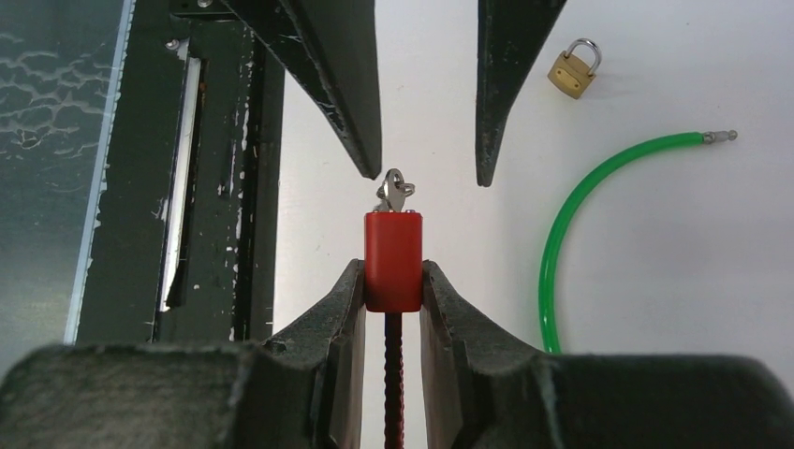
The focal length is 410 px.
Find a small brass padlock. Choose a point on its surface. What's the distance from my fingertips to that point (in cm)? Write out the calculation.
Where the fingertips would meet: pixel (396, 270), depth ~ 14.9 cm
Small brass padlock: pixel (571, 75), depth ~ 35.7 cm
Forward = object depth - fingertip depth = 35.7 - 14.9 = 20.8 cm
Right of the fingertips ~ 15.4 cm
Down from the fingertips ~ -15.0 cm
Straight-line distance = sqrt(forward**2 + right**2 + down**2) = sqrt(20.8**2 + 15.4**2 + (-15.0)**2) = 29.9 cm
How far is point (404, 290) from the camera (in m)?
0.12
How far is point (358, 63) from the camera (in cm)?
12.5
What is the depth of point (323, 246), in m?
0.33
